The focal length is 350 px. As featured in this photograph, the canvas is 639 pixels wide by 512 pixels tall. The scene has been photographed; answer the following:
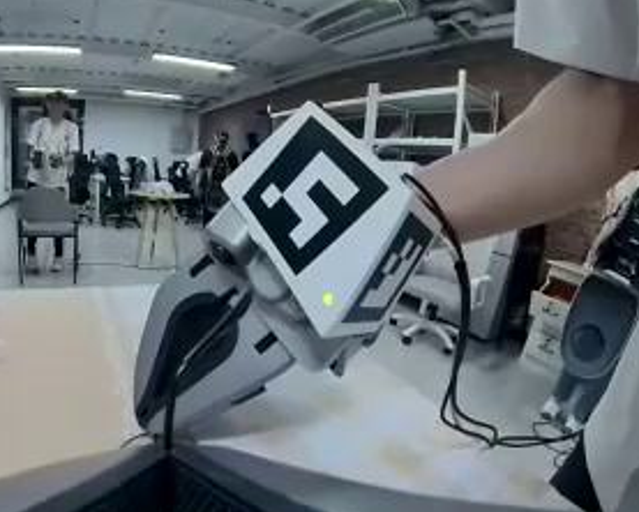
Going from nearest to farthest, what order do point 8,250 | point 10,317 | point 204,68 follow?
point 10,317
point 8,250
point 204,68

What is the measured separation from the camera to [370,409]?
0.287m

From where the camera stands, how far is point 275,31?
4113 millimetres

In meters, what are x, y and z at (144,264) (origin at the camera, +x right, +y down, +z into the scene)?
(-1.744, 0.072, 3.213)

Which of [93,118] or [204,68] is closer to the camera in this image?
[93,118]

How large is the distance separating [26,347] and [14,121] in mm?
6125

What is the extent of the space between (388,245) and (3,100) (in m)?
6.430

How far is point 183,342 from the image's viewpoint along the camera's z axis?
0.199m

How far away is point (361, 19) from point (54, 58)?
166.14 inches

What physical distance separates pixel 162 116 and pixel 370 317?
5580 mm

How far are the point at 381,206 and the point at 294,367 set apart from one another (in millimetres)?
226

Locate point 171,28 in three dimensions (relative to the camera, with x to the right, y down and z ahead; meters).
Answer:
(-1.664, -3.059, 3.869)

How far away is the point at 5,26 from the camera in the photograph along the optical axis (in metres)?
2.712

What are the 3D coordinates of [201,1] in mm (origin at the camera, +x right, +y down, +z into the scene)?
(-1001, -2759, 3154)

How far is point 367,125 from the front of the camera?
3.711 m

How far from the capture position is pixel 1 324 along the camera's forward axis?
0.240 meters

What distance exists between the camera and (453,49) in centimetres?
390.9

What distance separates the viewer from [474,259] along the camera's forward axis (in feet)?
8.566

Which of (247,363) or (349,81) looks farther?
(349,81)

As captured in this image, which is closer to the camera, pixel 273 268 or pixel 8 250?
pixel 273 268

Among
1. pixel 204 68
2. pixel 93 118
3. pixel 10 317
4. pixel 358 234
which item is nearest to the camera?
pixel 358 234

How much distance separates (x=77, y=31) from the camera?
340.5cm

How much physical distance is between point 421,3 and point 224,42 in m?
2.663
